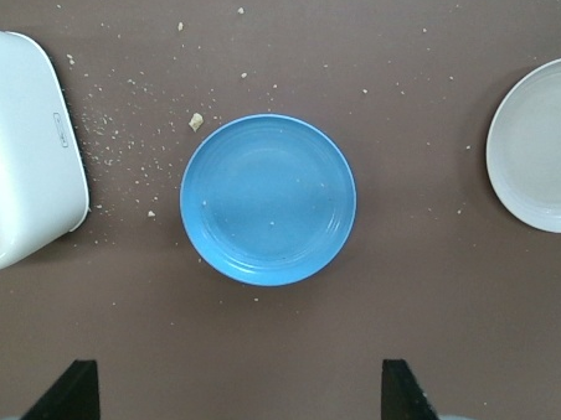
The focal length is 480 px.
1. Looking at this photo, what's the depth of the spot at pixel [309, 181] (metres)? Reply in plain English.
The range from the camera to the spot at pixel [309, 181] is 0.552 meters.
2. Could you tell me how far apart the spot at pixel [228, 413] and the spot at pixel [309, 181] really are (metres)? Reply in plain English.
The 3D distance between the spot at pixel [228, 413] and the spot at pixel [309, 181] comes to 0.319 meters.
3. Depth to the spot at pixel [228, 413], please. In metres, please. Reply in plain English.
In camera coordinates, the spot at pixel [228, 413] has a depth of 0.626 meters.
4. Please report the distance between the lens and the spot at pixel [266, 264]. In metres, please. Reply in plain English.
By my estimate, the spot at pixel [266, 264] is 0.570 meters from the camera.
5. What's the 3D distance the spot at pixel [271, 393] to the spot at pixel [189, 36] (metres)? Reply in plain English.
distance from the spot at pixel [271, 393] to the spot at pixel [189, 36] is roughly 0.446 meters
6. How much distance separates the camera from the spot at pixel [214, 311] (metres)? Reply in plain English.
From where the picture was taken, the spot at pixel [214, 311] is about 0.595 meters away.
